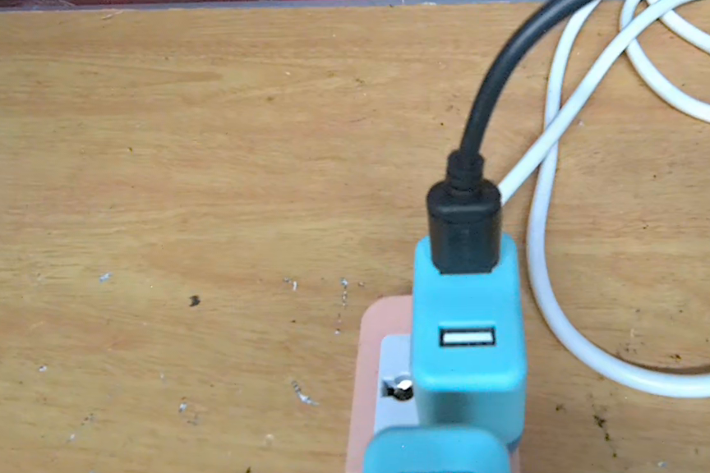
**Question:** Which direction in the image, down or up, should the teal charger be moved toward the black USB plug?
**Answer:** up

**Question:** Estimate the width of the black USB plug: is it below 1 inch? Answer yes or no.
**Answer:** yes

